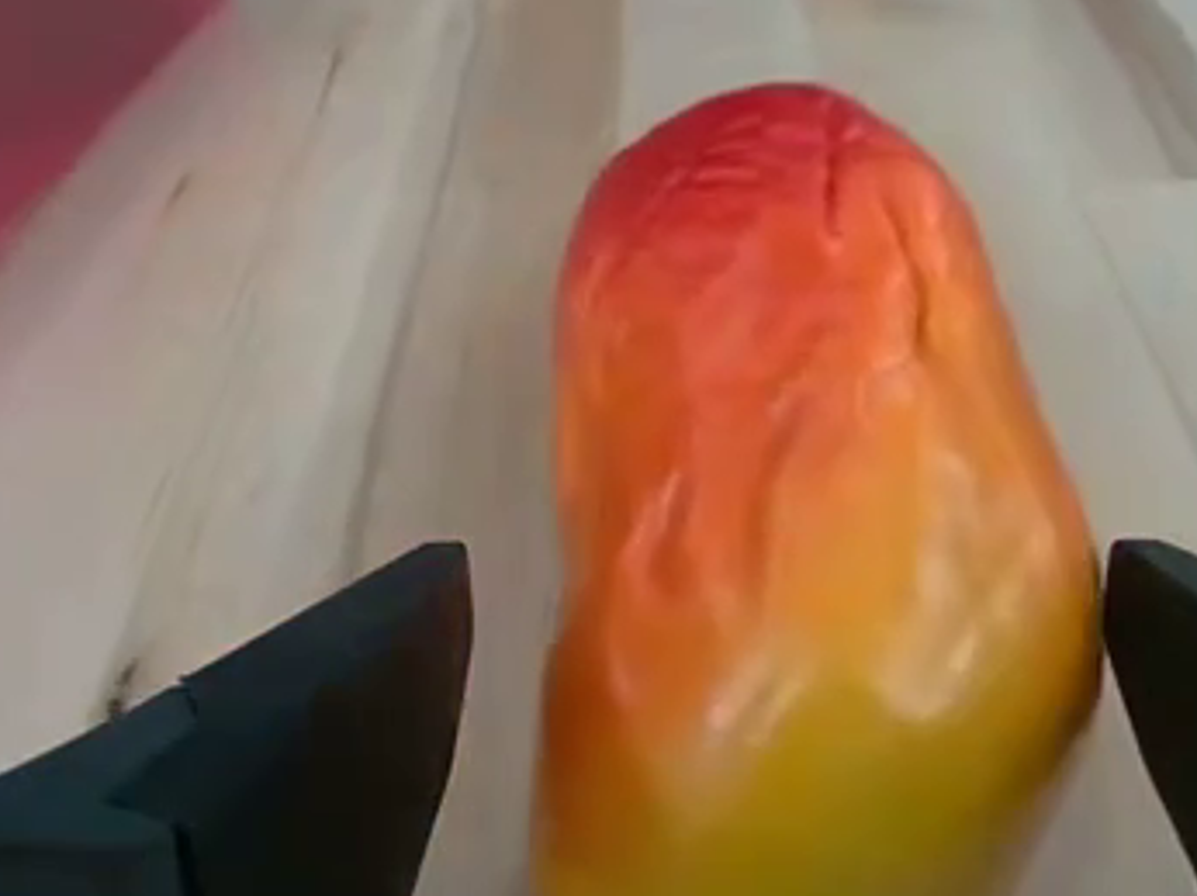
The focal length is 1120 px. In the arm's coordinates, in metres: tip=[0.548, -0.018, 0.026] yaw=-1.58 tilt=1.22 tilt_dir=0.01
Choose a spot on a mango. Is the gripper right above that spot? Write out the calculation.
Mango: at (807, 527)
Where the gripper would land: (806, 587)
Offset right in the image ≈ -0.001 m
Offset up in the image ≈ -0.008 m (as if seen from straight overhead; perspective puts the point's pixel above the landing spot)
Image right, in the arm's axes = (cos(yaw), sin(yaw)) = (cos(-1.58), sin(-1.58)) = (-0.009, -1.000)
Image up, in the arm's axes = (-sin(yaw), cos(yaw)) = (1.000, -0.009)
Move = offset right × image right + offset up × image up = -0.001 × (-0.009, -1.000) + (-0.008) × (1.000, -0.009) = (-0.008, 0.001) m
Target = tip + move = (0.548, -0.018) + (-0.008, 0.001) = (0.540, -0.017) m
Distance to move = √((-0.008)² + 0.001²) = 0.008 m
Lined up (within 0.02 m)? 0.008 < 0.02, so yes
